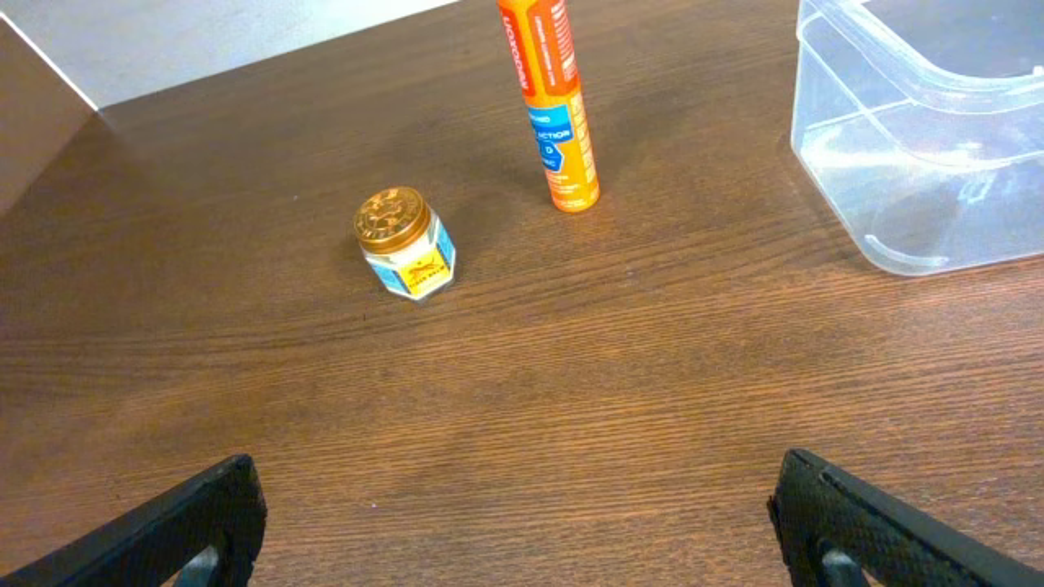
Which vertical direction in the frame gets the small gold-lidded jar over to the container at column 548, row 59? Up
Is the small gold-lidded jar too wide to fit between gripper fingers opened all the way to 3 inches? No
